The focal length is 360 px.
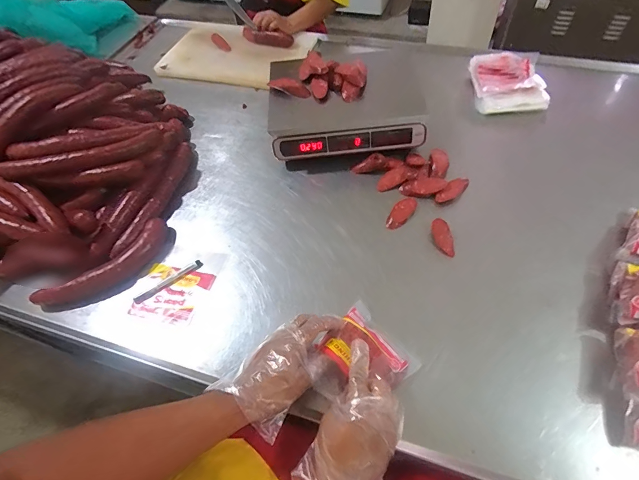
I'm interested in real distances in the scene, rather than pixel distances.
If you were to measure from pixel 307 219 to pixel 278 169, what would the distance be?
0.171 m

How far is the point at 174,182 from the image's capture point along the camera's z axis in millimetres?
830

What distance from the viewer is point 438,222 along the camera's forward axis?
704mm

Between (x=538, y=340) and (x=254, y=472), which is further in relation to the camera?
(x=538, y=340)

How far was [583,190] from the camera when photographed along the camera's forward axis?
2.504ft

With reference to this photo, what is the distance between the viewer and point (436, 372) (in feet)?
1.849

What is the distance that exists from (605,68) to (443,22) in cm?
102.1

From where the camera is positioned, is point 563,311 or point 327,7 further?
point 327,7

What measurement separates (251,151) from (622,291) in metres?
0.819

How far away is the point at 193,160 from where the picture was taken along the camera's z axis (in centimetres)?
88.3

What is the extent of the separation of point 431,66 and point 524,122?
27.9 cm

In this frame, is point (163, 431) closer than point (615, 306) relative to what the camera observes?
Yes

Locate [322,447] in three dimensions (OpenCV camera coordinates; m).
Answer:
(0.005, 0.260, 0.452)

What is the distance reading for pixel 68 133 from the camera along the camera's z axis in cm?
75.5

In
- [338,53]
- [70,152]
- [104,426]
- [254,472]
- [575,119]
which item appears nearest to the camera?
[104,426]

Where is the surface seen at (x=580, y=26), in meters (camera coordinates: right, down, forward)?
(1.104, -0.906, 1.471)

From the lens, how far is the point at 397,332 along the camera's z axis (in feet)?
1.988

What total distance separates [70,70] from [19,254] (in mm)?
422

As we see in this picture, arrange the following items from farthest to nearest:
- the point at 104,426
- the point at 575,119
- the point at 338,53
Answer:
the point at 338,53 → the point at 575,119 → the point at 104,426

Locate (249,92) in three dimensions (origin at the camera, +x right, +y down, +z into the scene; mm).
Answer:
(-200, -422, 1041)

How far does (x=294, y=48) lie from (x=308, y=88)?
0.395 metres

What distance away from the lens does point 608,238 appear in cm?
67.8

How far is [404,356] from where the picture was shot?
0.568 m
